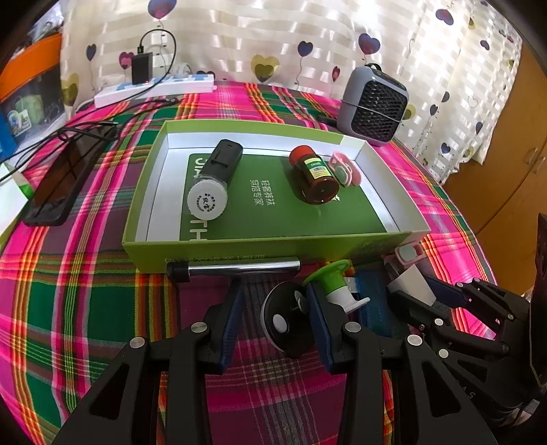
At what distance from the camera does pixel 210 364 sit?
63 millimetres

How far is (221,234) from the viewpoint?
14.5cm

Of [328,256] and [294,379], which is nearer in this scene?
[294,379]

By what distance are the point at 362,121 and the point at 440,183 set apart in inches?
31.40

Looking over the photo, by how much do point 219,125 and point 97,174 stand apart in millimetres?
139

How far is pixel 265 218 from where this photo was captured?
163 millimetres

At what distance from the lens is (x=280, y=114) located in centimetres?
31.4

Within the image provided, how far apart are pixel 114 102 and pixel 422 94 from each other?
0.839 m

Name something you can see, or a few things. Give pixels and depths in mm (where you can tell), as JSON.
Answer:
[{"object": "power strip", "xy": [154, 89], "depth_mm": 279}, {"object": "black disc", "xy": [283, 321], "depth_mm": 104}, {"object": "chrome pen", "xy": [232, 268], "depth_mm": 113}, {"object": "white cap", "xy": [214, 185], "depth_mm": 132}, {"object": "dark phone", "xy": [64, 174]}]

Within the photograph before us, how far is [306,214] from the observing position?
0.579 ft

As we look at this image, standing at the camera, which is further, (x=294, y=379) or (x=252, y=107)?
(x=252, y=107)

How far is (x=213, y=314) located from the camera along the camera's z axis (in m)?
0.088

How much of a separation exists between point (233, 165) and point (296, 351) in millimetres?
145

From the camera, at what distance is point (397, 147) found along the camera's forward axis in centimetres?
37.8

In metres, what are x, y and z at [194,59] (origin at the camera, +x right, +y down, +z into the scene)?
(-0.176, -0.387, 0.328)

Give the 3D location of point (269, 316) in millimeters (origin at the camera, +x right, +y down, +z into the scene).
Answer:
(-2, 43, 103)

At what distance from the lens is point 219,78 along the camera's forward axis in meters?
0.389
